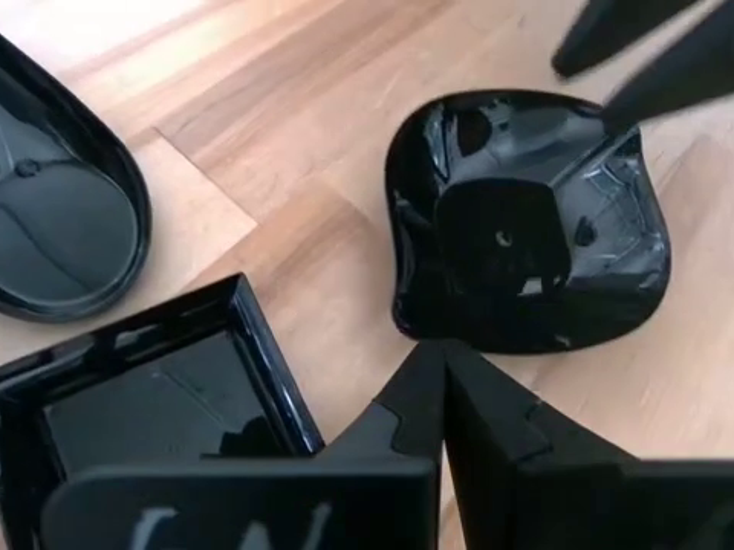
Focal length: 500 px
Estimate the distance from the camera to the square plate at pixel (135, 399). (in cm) 12.5
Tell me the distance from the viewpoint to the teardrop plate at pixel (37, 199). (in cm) 13.6
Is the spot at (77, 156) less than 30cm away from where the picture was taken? Yep
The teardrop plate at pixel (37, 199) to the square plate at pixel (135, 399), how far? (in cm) 6.0
